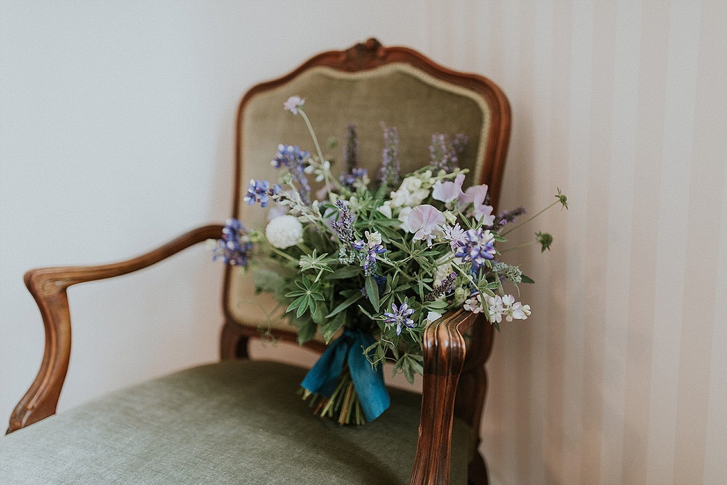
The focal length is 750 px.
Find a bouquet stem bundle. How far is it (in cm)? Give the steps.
Location: (338, 402)
Endpoints: (299, 393), (360, 407)
Size in the image = √((360 - 299)² + (407 - 393)²) = 63 px
Physical size ≈ 7.8 cm
Distance = focal length · physical size / size in the image = 750 · 7.8 / 63 = 92.9 cm
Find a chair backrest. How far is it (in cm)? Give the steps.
Location: (365, 106)
Endpoints: (234, 215), (478, 75)
Size in the image = √((478 - 234)² + (215 - 75)²) = 281 px
Physical size ≈ 41.3 cm
Distance = focal length · physical size / size in the image = 750 · 41.3 / 281 = 110.2 cm
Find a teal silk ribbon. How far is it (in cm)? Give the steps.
Location: (357, 369)
Endpoints: (325, 349), (388, 406)
Size in the image = √((388 - 325)² + (406 - 349)²) = 85 px
Physical size ≈ 10.1 cm
Distance = focal length · physical size / size in the image = 750 · 10.1 / 85 = 89.1 cm
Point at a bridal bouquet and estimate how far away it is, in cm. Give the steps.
Location: (374, 262)
Endpoints: (214, 256), (552, 238)
Size in the image = √((552 - 214)² + (256 - 238)²) = 338 px
Physical size ≈ 39.2 cm
Distance = focal length · physical size / size in the image = 750 · 39.2 / 338 = 87.0 cm
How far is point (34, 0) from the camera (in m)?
1.11
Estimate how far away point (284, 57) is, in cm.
128.6
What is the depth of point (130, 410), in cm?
94.2
